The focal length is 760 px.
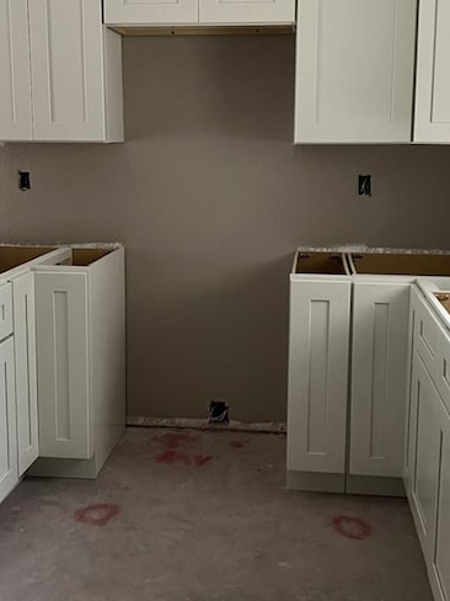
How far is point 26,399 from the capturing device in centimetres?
307

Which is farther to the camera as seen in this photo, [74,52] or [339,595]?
[74,52]

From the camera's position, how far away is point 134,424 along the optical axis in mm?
3765

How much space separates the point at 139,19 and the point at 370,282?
1.40 metres

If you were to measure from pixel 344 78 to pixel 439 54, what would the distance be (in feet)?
1.22

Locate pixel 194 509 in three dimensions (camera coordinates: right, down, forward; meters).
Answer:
(-0.12, 0.81, 3.03)

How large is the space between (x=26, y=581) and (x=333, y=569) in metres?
1.02

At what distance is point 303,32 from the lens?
2925 mm

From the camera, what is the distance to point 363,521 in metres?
2.95

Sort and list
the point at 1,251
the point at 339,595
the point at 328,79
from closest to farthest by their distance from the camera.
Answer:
the point at 339,595, the point at 328,79, the point at 1,251

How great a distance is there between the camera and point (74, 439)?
3.18 m

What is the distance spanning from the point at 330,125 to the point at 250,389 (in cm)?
135

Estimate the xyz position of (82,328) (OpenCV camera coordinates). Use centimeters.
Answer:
(-58, 11, 312)

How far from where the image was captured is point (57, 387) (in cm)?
316

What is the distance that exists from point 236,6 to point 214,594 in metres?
2.15

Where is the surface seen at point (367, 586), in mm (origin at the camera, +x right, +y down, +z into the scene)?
(463, 927, 2546)

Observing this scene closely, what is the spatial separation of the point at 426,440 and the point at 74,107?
1898mm

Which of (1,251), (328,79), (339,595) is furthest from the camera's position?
(1,251)

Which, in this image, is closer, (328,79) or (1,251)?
(328,79)

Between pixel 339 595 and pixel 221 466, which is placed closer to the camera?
pixel 339 595

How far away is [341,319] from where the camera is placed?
2.97 m

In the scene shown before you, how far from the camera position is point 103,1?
302 cm

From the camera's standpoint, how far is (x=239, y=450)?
354 cm
